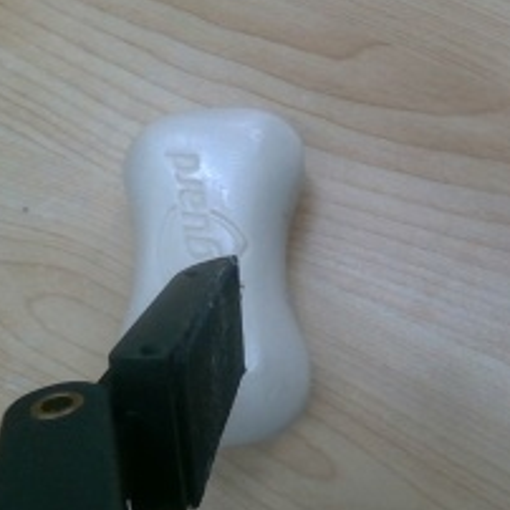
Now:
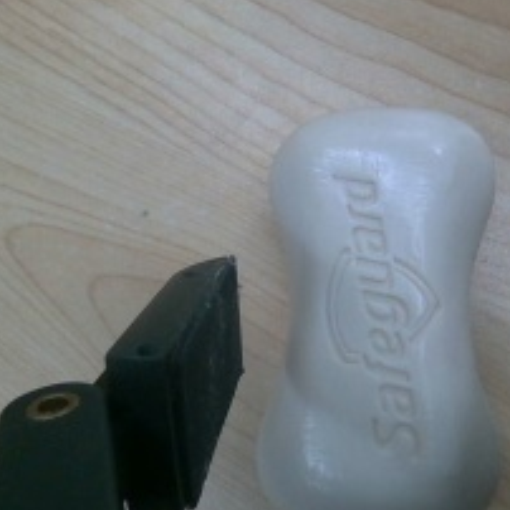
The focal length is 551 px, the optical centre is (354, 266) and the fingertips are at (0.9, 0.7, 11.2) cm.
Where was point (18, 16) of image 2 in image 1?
out of view
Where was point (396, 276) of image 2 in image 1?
[212, 224]
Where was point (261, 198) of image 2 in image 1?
[123, 190]
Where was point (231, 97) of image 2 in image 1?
[102, 113]
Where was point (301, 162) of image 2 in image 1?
[142, 146]
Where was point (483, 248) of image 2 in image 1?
[307, 220]
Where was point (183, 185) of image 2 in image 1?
[59, 185]
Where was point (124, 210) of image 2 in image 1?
[7, 208]
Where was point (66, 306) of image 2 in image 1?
out of view
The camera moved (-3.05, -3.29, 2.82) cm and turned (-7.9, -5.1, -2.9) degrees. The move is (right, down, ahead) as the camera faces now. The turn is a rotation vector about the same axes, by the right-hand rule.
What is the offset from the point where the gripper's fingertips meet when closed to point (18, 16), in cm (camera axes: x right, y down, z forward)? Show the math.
In image 1: out of view, so can't triangulate
Depth ≈ 16.4 cm
Right of the camera ≈ -10.1 cm
Down from the camera ≈ -7.6 cm
Offset = (right, down, depth) - fingertips = (-10.1, -7.6, 16.4) - (0.9, 0.7, 11.2) = (-11.0, -8.3, 5.2) cm
Would the fingertips close on that exact spot? no
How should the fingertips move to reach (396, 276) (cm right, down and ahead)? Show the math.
In image 1: (212, 224)
Lens distortion: small
Without the rotation = (212, 224) rotated by (7.9, 5.1, 2.9) degrees = (265, 142)
Shift in y = 142 - 276 = -134 px
Pixels from centre = 142 - 266 = -124 px
Depth = (focal length × move down - pixels from centre × move ahead) / shift = (551 × (-3.29) - (-124) × 2.82) / (-134) = (-1812.79 - (-349.68)) / (-134) = -1463.11 / (-134) = 10.9 cm
Right of the camera = (x - centre x) × depth / focal length = (396 - 354) × 10.9 / 551 = 0.8 cm
Down from the camera = (y - centre y) × depth / focal length = (276 - 266) × 10.9 / 551 = 0.2 cm
Offset = (right, down, depth) - fingertips = (0.8, 0.2, 10.9) - (0.9, 0.7, 11.2) = (-0.1, -0.5, -0.3) cm
Would the fingertips close on that exact spot? yes
